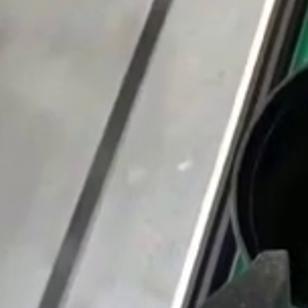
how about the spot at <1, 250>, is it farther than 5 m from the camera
no
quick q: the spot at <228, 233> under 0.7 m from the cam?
yes
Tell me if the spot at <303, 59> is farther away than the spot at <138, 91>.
no
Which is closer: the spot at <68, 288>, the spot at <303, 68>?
the spot at <303, 68>
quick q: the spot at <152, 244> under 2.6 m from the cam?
yes
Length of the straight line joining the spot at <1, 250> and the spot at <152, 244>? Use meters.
0.56 m
